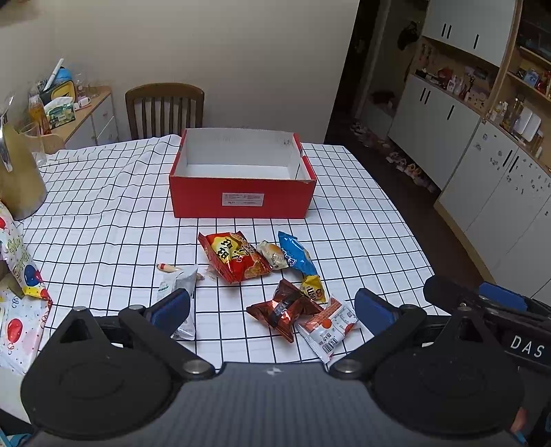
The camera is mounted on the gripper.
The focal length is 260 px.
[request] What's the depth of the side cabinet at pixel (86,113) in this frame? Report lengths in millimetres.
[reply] roughly 809 mm
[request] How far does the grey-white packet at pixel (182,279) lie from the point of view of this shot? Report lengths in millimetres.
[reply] roughly 380 mm
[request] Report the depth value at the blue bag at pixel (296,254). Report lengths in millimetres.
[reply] roughly 446 mm
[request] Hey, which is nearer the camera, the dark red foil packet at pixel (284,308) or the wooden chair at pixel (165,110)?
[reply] the dark red foil packet
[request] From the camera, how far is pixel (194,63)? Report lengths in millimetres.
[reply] roughly 1082 mm
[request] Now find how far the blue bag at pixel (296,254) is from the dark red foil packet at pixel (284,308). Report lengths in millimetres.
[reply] roughly 117 mm
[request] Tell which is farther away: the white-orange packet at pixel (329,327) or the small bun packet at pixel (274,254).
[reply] the small bun packet
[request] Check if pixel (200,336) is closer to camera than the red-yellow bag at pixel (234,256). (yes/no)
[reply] yes
